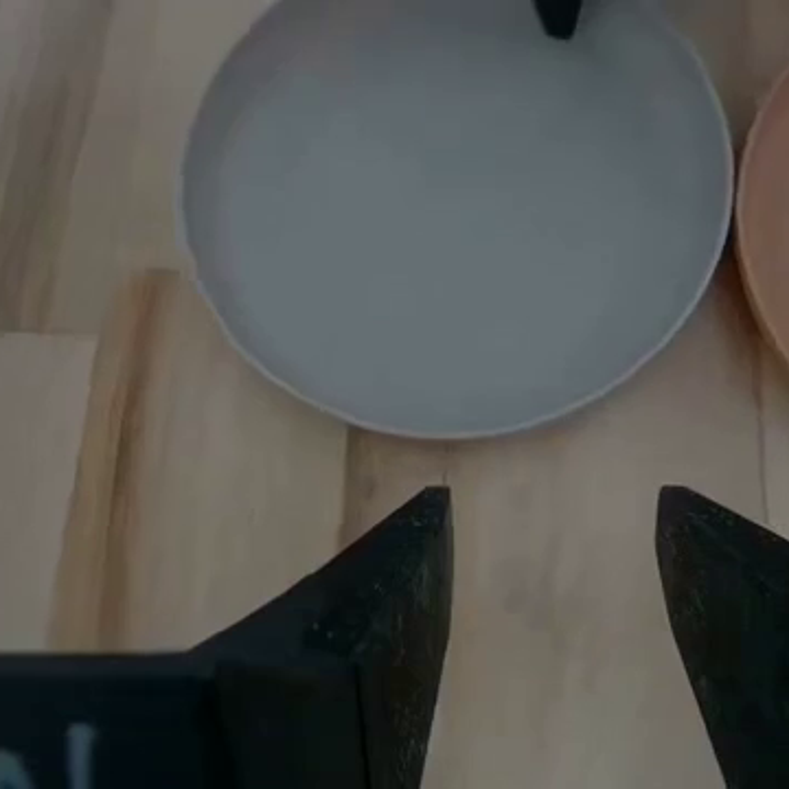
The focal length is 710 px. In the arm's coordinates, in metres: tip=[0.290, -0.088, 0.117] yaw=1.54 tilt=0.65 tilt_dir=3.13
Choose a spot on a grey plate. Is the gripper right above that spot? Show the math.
Grey plate: at (459, 193)
Spot straight below the gripper: (542, 577)
Gap right in the image ≈ -0.027 m
Gap up in the image ≈ 0.132 m
Image right, in the arm's axes = (cos(yaw), sin(yaw)) = (cos(1.54), sin(1.54)) = (0.031, 1.000)
Image up, in the arm's axes = (-sin(yaw), cos(yaw)) = (-1.000, 0.031)
Move = gap right × image right + gap up × image up = -0.027 × (0.031, 1.000) + 0.132 × (-1.000, 0.031) = (-0.133, -0.023) m
New position = tip + move = (0.290, -0.088) + (-0.133, -0.023) = (0.157, -0.111) m
Length of the move = √((-0.133)² + (-0.023)²) = 0.135 m
Lined up (within 0.02 m)? 0.135 ≥ 0.02, so no
